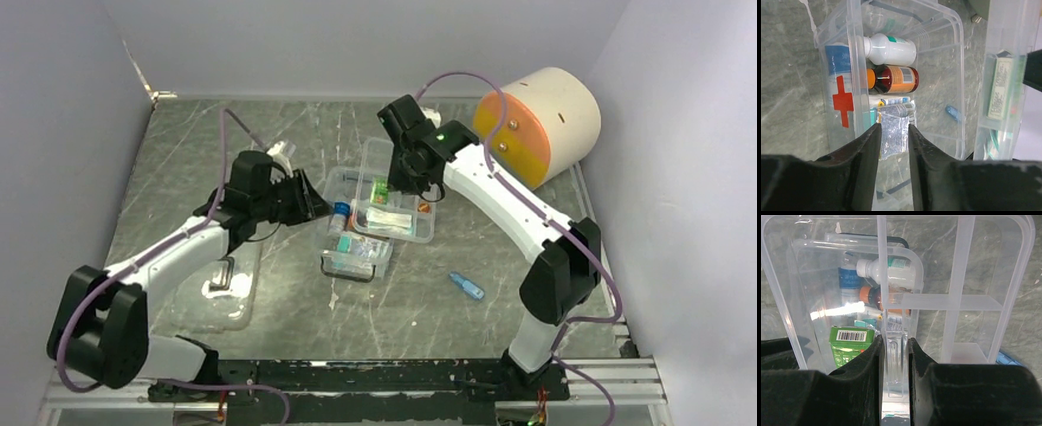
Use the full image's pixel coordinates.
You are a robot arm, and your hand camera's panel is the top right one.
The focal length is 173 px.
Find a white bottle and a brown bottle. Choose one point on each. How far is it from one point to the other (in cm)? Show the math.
White bottle: at (890, 49), depth ≈ 25.1 cm
Brown bottle: at (893, 79), depth ≈ 25.6 cm
Offset in the image plane ≈ 4.3 cm
Depth offset = 25.6 − 25.1 = 0.5 cm
Distance = √(offset in the image plane² + depth offset²) = √(4.3² + 0.5²) = 4.3 cm
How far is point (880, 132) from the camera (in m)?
0.14
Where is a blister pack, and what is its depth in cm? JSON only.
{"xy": [895, 131], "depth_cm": 26.2}
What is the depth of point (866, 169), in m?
0.08
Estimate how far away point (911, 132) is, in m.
0.12
